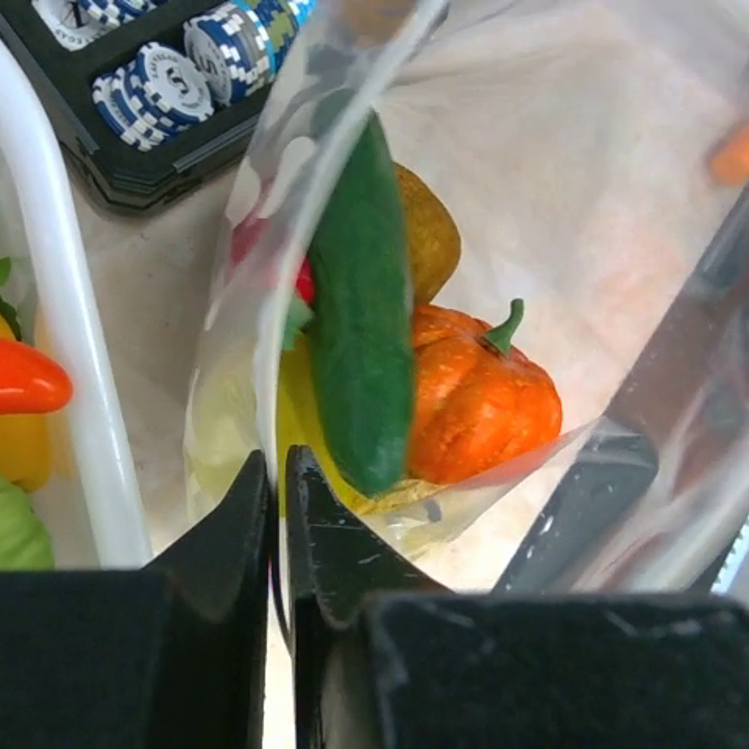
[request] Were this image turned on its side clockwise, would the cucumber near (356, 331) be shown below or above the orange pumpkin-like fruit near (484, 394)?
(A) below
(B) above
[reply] B
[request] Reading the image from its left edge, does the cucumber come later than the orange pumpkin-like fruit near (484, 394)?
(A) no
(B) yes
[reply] A
